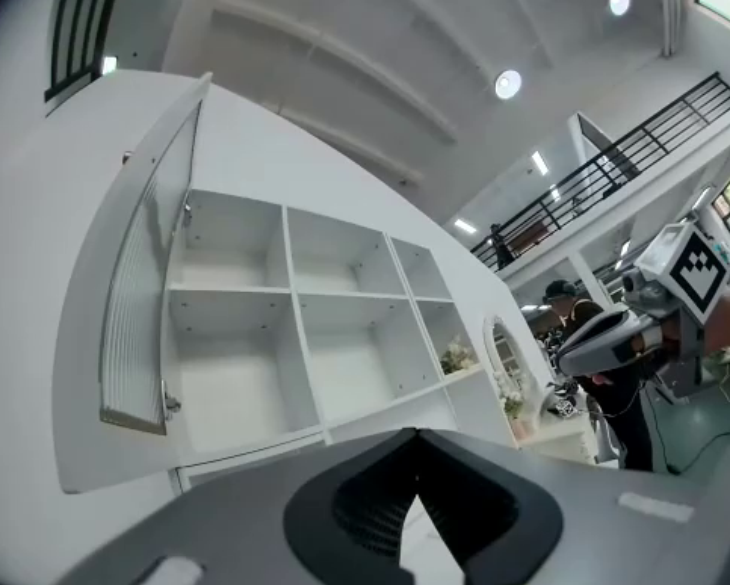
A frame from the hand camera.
3D distance between point (473, 174) and point (614, 330) = 18.7 ft
Euclidean point (496, 245)–point (442, 278) = 13.8 ft
point (537, 127) distance to camera = 11.5 ft
3D distance between point (446, 221) and point (271, 148) = 16.0 ft
estimated depth of point (496, 245) = 14.2 ft
distance from camera to point (442, 278) = 3.3 ft
